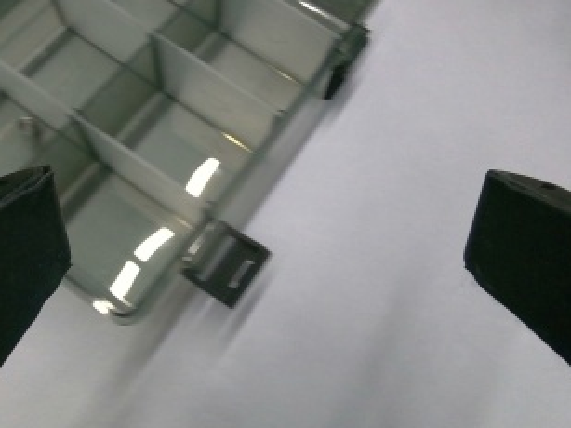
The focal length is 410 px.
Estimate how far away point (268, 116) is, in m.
0.17
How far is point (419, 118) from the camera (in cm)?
21.9
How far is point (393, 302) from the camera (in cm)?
18.8
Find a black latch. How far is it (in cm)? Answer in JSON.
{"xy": [225, 257], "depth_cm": 15.7}
